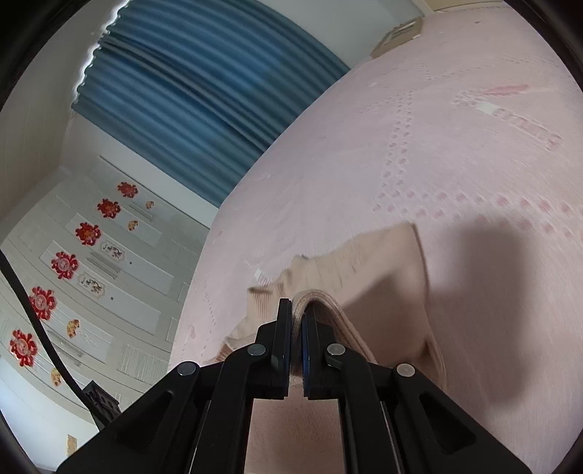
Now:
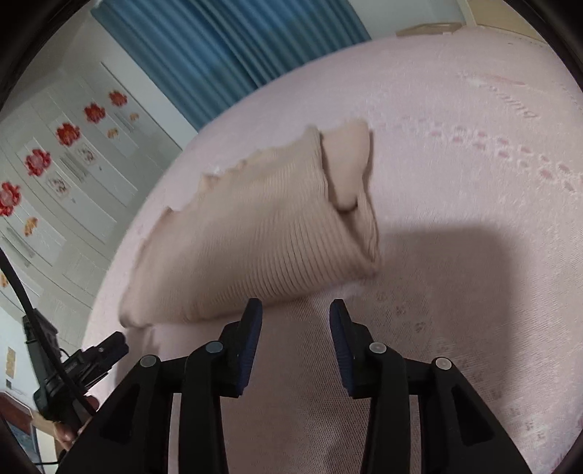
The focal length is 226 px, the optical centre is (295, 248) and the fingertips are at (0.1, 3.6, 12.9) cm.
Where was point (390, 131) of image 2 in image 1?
[433, 222]
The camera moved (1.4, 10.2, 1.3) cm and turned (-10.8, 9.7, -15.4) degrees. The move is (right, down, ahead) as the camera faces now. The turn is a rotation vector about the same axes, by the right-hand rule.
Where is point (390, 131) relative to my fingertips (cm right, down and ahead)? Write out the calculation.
Same point in image 1: (433, 222)
Lens distortion: too large to triangulate
Estimated depth ~ 22.0 cm
Right of the camera ~ 11.0 cm
Down from the camera ~ -13.5 cm
Offset = (right, down, depth) - fingertips = (11.0, -13.5, 22.0) - (0.1, 3.6, 12.9) = (10.9, -17.1, 9.1) cm
If I closed now, would that point be between the fingertips? no
